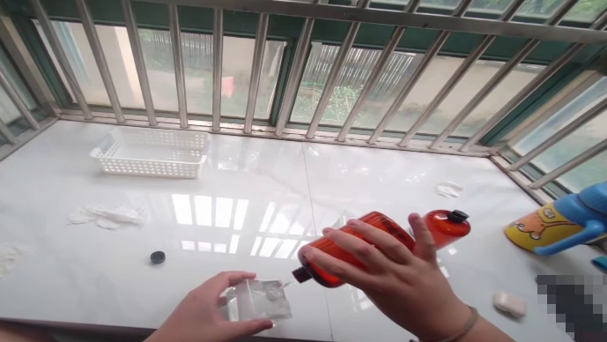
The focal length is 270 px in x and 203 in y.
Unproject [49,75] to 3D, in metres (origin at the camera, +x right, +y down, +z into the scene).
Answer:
(-0.738, -0.372, 0.670)

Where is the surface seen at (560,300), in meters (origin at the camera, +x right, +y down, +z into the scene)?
(0.475, 0.330, 0.622)

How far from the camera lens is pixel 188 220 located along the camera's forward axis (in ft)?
4.286

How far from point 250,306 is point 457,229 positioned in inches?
15.66

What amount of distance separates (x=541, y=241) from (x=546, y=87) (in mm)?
574

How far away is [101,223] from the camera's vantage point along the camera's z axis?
1.543 feet

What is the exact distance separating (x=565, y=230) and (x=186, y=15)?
3.179 ft

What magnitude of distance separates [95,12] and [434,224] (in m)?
0.909

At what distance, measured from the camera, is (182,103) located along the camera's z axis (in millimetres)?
726

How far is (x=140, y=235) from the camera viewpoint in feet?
1.578

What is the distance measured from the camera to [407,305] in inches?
11.58

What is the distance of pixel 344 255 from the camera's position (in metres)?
0.307

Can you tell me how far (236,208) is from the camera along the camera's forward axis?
4.183ft

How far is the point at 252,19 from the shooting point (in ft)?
2.071

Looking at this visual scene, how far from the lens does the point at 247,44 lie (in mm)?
4481

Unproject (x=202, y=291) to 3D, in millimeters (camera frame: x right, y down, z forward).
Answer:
(-136, 214, 334)
